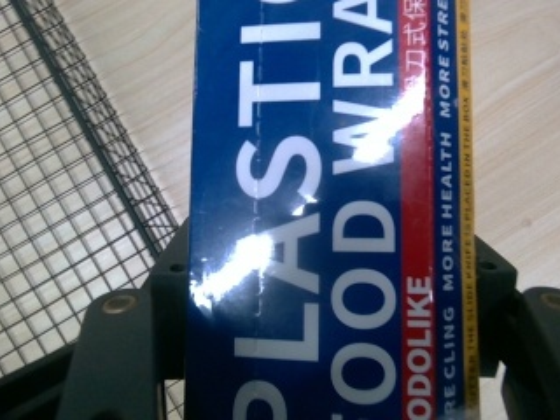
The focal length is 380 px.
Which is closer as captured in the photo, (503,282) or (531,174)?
(503,282)

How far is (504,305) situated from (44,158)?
0.805 feet

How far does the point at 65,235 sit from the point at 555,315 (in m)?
0.24

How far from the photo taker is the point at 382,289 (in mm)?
66

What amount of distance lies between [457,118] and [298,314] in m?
0.04

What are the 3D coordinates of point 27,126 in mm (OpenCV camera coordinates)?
(-152, -50, 227)

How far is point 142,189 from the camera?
0.742ft

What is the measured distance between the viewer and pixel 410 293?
0.07 meters

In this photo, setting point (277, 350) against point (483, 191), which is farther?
point (483, 191)

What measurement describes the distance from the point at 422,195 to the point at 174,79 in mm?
201

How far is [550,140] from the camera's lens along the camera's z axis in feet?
0.77

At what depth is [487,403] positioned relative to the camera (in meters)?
0.23

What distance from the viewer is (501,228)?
0.23 meters

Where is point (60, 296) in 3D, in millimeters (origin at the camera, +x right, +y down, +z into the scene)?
(-130, 51, 224)

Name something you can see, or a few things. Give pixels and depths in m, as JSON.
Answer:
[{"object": "plastic wrap box", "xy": [329, 210], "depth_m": 0.068}]

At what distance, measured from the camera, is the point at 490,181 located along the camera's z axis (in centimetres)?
23.3

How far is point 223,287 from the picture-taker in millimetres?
70
